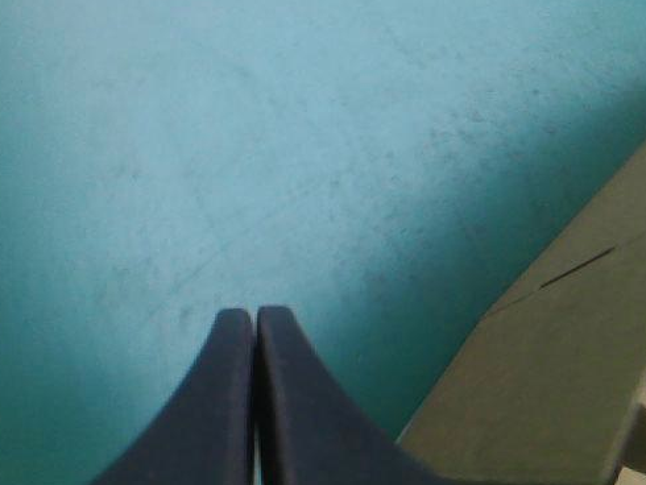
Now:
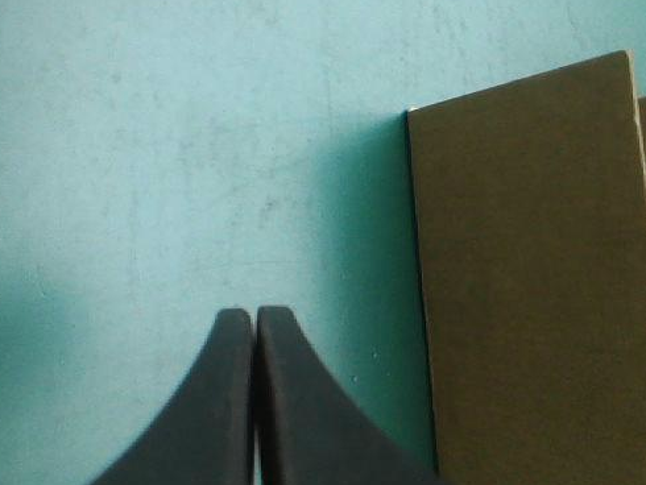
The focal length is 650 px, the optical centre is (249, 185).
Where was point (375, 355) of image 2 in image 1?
hidden
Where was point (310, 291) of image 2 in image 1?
hidden
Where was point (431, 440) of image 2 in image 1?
hidden
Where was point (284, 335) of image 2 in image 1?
on the gripper
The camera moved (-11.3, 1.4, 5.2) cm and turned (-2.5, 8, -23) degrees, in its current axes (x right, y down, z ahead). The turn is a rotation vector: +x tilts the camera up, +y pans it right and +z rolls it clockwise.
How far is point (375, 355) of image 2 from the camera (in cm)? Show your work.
Same point in image 1: hidden, so can't triangulate
Depth by eye ~ 28.1 cm
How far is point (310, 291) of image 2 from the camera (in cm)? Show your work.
Same point in image 1: hidden, so can't triangulate
Depth by eye ~ 27.1 cm
